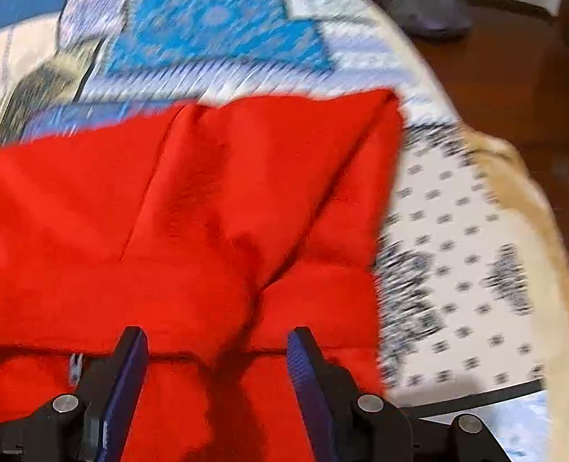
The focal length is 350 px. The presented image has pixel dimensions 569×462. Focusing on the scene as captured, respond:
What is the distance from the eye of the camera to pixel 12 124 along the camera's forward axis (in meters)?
0.31

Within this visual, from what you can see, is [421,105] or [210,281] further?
[421,105]

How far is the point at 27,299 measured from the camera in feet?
0.52

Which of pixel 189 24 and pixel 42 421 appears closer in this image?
pixel 42 421

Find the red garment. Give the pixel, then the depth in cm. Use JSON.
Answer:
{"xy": [157, 227], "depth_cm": 18.7}

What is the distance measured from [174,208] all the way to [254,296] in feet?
0.22

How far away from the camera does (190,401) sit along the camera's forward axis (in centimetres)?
14.8

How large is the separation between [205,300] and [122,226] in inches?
2.88

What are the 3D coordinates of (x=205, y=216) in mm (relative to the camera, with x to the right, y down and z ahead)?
(-45, -8, 196)

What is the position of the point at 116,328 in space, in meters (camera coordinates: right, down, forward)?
(-0.082, 0.049, 0.155)

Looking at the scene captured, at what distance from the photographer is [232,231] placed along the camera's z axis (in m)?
0.19

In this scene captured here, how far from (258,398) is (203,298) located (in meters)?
0.06

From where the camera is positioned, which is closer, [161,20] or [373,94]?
[373,94]

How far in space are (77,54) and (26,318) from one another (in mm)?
323

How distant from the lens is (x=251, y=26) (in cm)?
37.5

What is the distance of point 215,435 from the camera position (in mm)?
140

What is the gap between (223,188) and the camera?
20.3 cm

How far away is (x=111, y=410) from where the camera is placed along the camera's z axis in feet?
0.22
